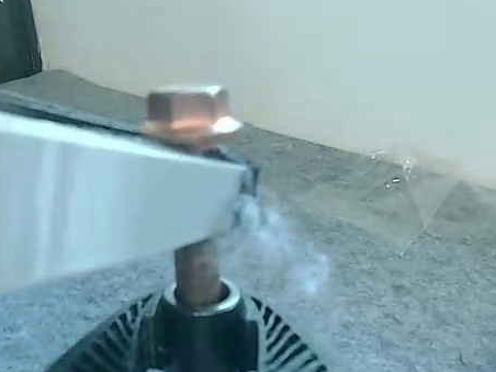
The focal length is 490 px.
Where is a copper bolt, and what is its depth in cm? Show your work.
Pixel: (191, 117)
Endpoints: (192, 87), (192, 146)
Span in pixels = 146 - 87 = 59 px
Actual span ~ 1.2 cm
Distance = focal length * actual span / span in pixels = 490 * 1.2 / 59 = 10.0 cm
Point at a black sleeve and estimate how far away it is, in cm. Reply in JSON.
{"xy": [199, 368], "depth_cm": 11.0}
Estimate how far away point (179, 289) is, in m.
0.113
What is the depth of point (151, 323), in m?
0.111
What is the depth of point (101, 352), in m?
0.097
